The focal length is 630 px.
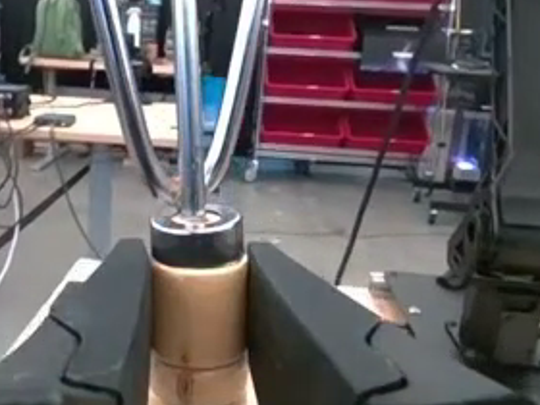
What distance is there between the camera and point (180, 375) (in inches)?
3.80

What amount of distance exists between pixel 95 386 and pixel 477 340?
1.752ft

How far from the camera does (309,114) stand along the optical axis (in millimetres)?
4466

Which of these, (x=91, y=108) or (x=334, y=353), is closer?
(x=334, y=353)

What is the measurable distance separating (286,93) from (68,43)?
1514 mm

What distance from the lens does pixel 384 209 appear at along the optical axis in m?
4.11

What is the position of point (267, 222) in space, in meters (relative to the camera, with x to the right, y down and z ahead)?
(-0.032, 0.109, 3.545)

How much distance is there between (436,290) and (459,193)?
364.5 cm

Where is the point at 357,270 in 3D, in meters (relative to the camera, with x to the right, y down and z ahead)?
(0.388, 0.316, 3.082)

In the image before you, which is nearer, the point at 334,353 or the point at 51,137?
the point at 334,353

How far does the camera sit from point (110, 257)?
3.80 inches

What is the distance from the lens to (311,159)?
4546mm

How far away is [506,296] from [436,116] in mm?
3963

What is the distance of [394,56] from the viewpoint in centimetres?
432.7

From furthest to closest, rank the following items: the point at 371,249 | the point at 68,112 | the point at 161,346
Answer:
the point at 371,249 > the point at 68,112 > the point at 161,346

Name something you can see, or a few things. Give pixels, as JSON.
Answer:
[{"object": "hand rake", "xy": [184, 105]}]

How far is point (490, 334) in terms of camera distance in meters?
0.54

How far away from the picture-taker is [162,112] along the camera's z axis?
7.027 feet
